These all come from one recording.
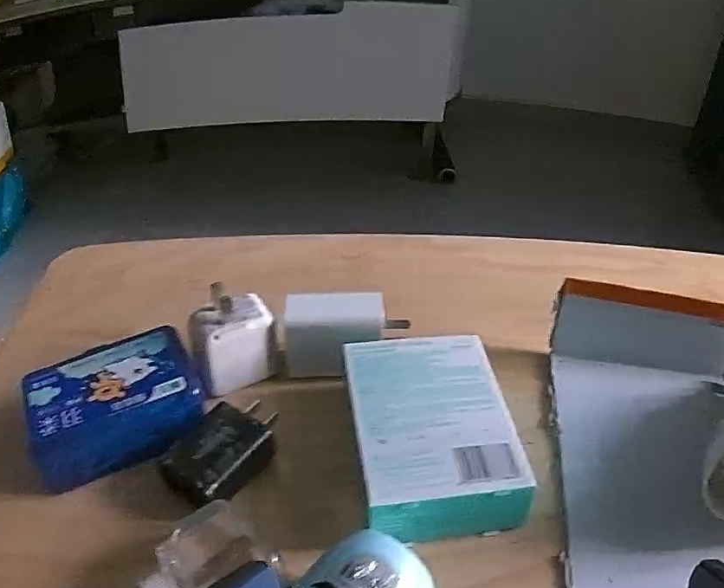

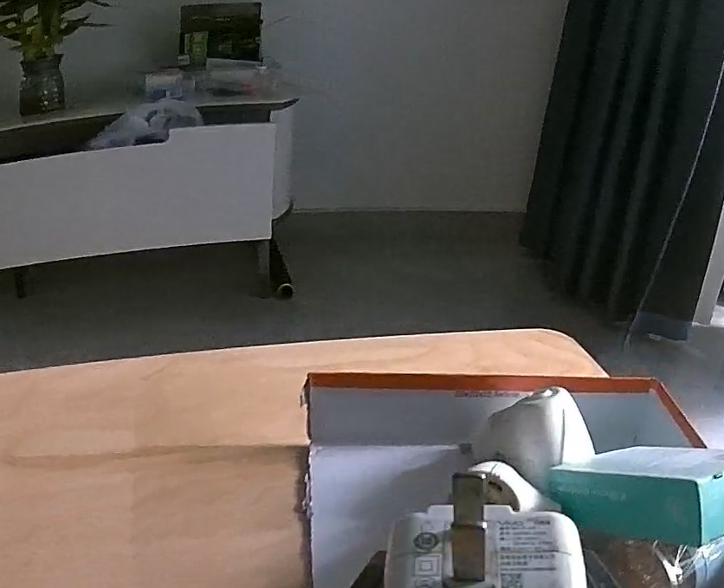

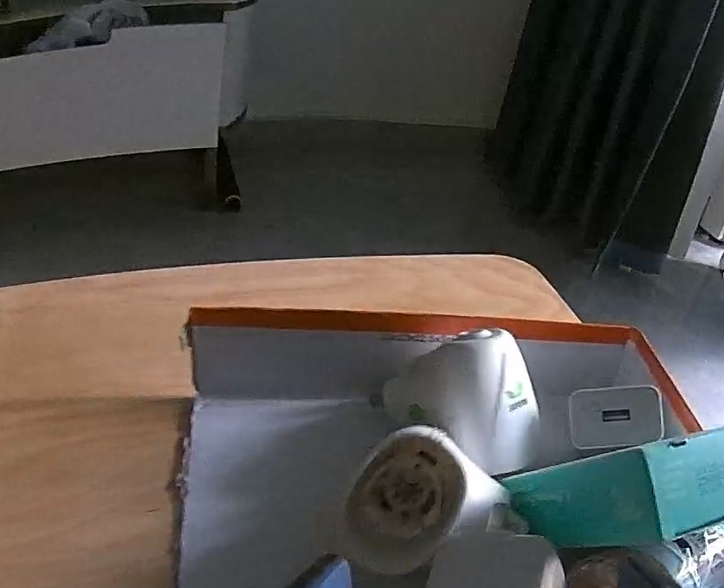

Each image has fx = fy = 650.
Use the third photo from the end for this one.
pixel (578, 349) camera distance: 0.34m
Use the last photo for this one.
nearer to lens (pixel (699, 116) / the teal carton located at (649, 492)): the teal carton located at (649, 492)
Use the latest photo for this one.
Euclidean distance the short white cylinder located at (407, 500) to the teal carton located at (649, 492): 0.08m
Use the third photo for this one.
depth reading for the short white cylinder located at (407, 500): 0.21m
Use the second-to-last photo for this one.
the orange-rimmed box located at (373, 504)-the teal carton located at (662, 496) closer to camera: the teal carton
